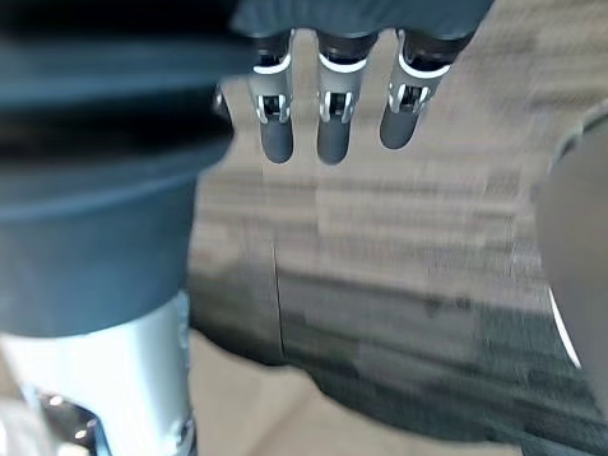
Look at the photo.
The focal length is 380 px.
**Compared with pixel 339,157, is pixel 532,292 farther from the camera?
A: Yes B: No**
A: Yes

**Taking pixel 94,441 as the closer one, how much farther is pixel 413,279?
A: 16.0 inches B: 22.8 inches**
B: 22.8 inches

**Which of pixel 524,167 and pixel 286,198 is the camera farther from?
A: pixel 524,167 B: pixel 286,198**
B: pixel 286,198

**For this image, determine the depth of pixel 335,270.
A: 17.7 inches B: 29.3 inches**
B: 29.3 inches

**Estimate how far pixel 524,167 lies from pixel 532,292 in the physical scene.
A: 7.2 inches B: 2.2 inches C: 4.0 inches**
A: 7.2 inches

